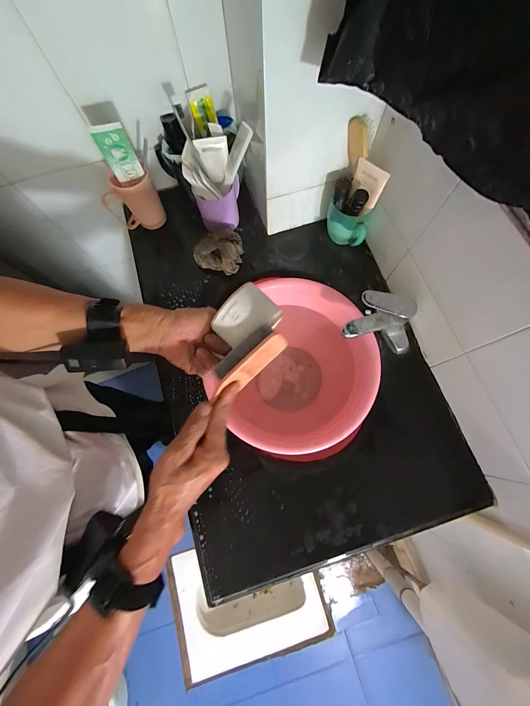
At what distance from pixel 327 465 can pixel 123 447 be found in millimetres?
339

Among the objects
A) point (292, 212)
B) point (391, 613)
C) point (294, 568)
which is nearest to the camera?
point (294, 568)

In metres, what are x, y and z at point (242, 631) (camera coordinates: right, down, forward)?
(-0.086, 1.062, 1.023)

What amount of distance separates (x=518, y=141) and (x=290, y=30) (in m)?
0.271

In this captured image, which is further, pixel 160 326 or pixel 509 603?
pixel 509 603

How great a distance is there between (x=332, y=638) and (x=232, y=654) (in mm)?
382

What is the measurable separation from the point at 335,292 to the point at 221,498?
17.71 inches

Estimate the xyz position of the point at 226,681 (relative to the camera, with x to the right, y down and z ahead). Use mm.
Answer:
(-143, 1210, 988)

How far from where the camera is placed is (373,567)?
42.69 inches

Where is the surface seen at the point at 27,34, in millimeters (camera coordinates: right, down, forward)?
(-350, -469, 395)

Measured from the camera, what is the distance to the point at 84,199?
63.0 cm

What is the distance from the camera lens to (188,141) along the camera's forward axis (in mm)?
483

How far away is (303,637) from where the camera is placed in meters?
1.026

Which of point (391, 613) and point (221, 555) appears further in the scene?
point (391, 613)

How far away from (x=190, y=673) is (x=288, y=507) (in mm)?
1100

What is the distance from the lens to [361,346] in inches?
21.19

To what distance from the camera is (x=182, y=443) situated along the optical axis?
289 mm

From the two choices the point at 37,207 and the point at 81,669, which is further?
the point at 37,207

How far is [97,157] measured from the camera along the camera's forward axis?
54.6 centimetres

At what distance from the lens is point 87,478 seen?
0.324m

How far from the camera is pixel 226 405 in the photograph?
31.8cm

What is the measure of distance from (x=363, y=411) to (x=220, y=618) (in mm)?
1163

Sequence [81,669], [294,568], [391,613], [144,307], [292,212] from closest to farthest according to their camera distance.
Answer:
[81,669], [144,307], [294,568], [292,212], [391,613]
